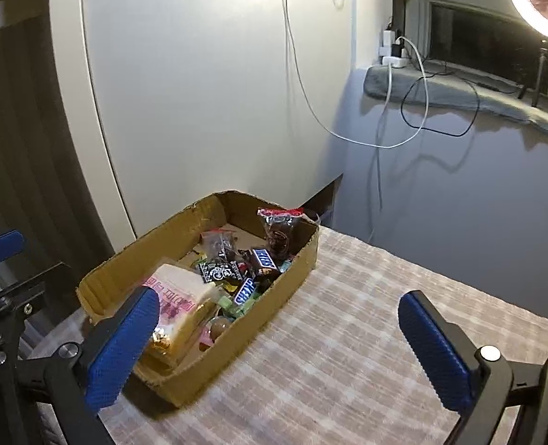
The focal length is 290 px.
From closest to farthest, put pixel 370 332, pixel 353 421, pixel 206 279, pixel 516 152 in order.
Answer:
pixel 353 421 → pixel 370 332 → pixel 206 279 → pixel 516 152

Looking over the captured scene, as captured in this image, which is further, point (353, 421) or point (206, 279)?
point (206, 279)

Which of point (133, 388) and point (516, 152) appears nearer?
point (133, 388)

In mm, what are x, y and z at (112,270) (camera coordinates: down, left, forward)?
(59, 192, 303)

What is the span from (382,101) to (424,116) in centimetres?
11.6

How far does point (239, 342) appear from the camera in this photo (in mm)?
264

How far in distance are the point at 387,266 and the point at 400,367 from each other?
149mm

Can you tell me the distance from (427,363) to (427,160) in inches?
27.46

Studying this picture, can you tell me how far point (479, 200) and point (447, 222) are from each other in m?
0.116

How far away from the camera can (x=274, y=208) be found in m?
0.379

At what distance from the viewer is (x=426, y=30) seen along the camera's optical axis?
986 mm

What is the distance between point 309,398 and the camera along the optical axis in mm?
234

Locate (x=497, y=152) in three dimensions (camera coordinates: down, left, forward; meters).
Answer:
(-0.158, -0.522, 0.511)

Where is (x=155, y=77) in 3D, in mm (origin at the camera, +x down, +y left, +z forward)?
(-178, 148, 304)

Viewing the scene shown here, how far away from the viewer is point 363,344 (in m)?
0.277

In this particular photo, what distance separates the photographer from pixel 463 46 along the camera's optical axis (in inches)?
37.08

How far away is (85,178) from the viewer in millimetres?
276

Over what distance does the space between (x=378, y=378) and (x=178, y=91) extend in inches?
16.22

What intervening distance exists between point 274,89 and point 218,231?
0.916ft

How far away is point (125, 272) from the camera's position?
1.044ft

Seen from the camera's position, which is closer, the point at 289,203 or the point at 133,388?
the point at 133,388

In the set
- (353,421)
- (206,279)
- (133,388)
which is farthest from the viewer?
(206,279)

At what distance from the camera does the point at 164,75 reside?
31.2 centimetres
